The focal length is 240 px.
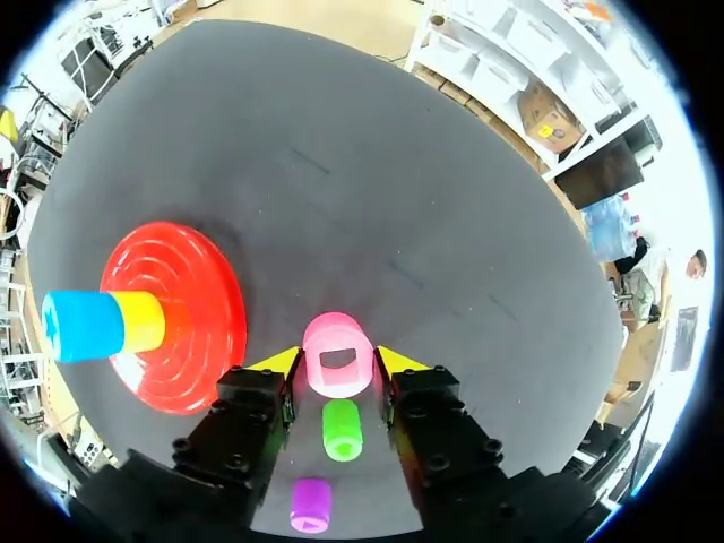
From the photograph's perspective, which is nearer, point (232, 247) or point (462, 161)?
point (232, 247)

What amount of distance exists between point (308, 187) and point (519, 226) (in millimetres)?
212

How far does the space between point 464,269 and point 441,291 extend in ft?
0.10

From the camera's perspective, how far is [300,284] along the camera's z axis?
0.18m

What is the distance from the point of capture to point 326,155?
0.632 ft

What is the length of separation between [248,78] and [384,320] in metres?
0.30

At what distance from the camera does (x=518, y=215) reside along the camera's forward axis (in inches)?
7.90

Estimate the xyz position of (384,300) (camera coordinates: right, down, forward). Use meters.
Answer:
(0.028, 0.028, 0.181)

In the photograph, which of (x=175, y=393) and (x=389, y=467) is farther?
(x=389, y=467)

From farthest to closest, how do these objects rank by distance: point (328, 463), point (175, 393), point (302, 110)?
point (302, 110)
point (328, 463)
point (175, 393)

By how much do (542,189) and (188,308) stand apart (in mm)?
381

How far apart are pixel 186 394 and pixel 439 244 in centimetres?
24.3

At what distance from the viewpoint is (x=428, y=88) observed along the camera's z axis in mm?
213

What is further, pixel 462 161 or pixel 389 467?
pixel 462 161

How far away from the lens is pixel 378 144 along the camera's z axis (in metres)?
0.20

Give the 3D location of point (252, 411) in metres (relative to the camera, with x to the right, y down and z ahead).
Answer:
(-0.031, 0.048, 0.063)

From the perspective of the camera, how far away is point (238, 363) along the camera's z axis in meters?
0.16

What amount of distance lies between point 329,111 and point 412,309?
0.20m

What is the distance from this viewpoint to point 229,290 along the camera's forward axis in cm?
16.1

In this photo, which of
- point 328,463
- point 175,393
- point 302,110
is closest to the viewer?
point 175,393

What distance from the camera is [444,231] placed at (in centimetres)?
19.1

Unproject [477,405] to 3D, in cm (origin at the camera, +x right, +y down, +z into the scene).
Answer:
(12.4, 13.5, 17.4)

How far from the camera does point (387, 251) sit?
18.6 cm
